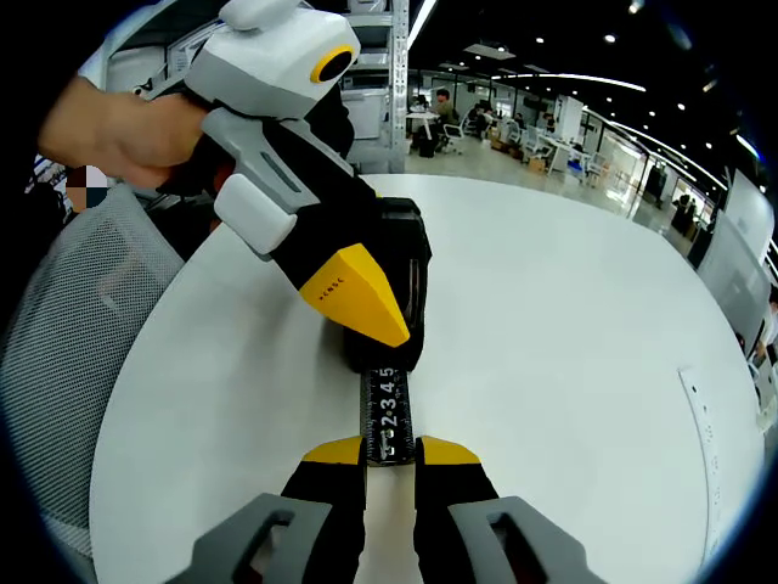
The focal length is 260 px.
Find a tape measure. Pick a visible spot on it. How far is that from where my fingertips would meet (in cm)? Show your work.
Where the fingertips would meet: at (399, 429), depth ≈ 12.5 cm
Tape measure: at (384, 413), depth ≈ 12.1 cm
Forward = object depth − fingertip depth = 12.1 − 12.5 = -0.4 cm
Right of the fingertips ≈ -0.8 cm
Down from the fingertips ≈ -1.1 cm
Distance = √(forward² + right² + down²) = √((-0.4)² + (-0.8)² + (-1.1)²) = 1.4 cm
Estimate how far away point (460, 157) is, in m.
3.47
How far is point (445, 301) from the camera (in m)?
0.20
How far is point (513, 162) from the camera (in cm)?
353.3
